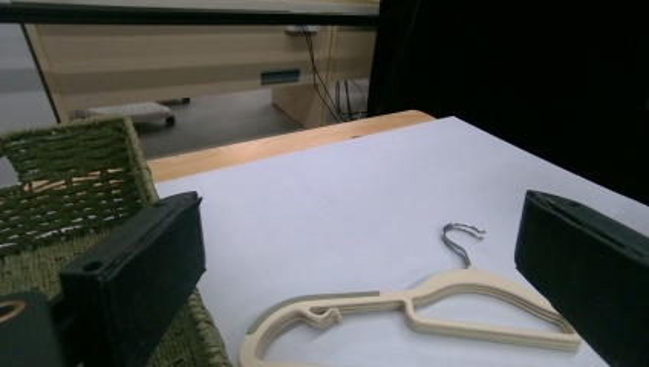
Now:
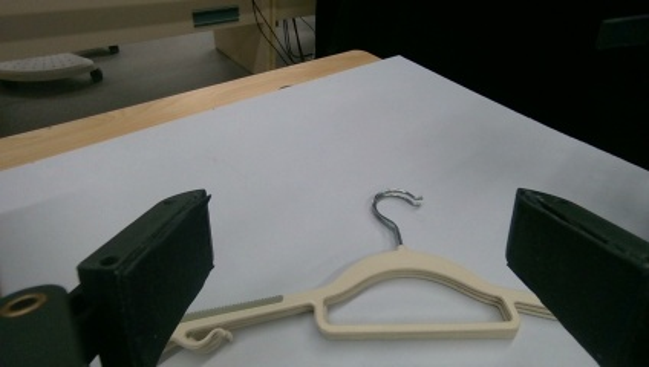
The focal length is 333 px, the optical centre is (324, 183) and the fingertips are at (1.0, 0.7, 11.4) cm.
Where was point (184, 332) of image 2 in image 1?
[308, 307]
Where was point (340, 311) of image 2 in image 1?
[424, 311]
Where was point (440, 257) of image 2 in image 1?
[505, 279]
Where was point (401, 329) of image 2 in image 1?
[478, 329]
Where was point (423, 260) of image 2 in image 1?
[490, 279]
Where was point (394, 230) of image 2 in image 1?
[462, 255]
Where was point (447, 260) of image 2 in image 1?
[512, 282]
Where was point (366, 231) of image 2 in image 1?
[438, 254]
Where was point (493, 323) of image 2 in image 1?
[557, 333]
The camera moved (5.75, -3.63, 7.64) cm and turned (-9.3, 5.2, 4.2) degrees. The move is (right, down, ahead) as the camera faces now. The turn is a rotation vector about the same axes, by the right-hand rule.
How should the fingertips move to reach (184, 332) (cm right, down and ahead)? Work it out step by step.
Same point in image 1: (308, 307)
Lens distortion: small
With the camera's turn undone = (308, 307) rotated by (9.3, -5.2, -4.2) degrees = (286, 251)
Shift in x = 286 - 184 = 102 px
Pixels from centre = 286 - 324 = -38 px
Depth = (focal length · move right - pixels from centre · move ahead) / shift = (333 · 5.75 - (-38) · 7.64) / 102 = (1914.75 - (-290.32)) / 102 = 2205.07 / 102 = 21.6 cm
Right of the camera ≈ -9.2 cm
Down from the camera ≈ 9.8 cm
Offset = (right, down, depth) - fingertips = (-9.2, 9.8, 21.6) - (1.0, 0.7, 11.4) = (-10.2, 9.1, 10.2) cm
Between the fingers? no
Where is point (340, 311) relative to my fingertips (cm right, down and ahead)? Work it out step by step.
Same point in image 1: (424, 311)
Lens distortion: small
With the camera's turn undone = (424, 311) rotated by (9.3, -5.2, -4.2) degrees = (395, 244)
Shift in y = 244 - 311 = -67 px
Pixels from centre = 244 - 183 = 61 px
Depth = (focal length · move down - pixels from centre · move ahead) / shift = (333 · (-3.63) - 61 · 7.64) / (-67) = (-1208.79 - 466.04) / (-67) = -1674.83 / (-67) = 25.0 cm
Right of the camera = (x - centre x) · depth / focal length = (340 - 324) · 25.0 / 333 = 1.2 cm
Down from the camera = (y - centre y) · depth / focal length = (311 - 183) · 25.0 / 333 = 9.6 cm
Offset = (right, down, depth) - fingertips = (1.2, 9.6, 25.0) - (1.0, 0.7, 11.4) = (0.2, 8.9, 13.6) cm
Between the fingers? no
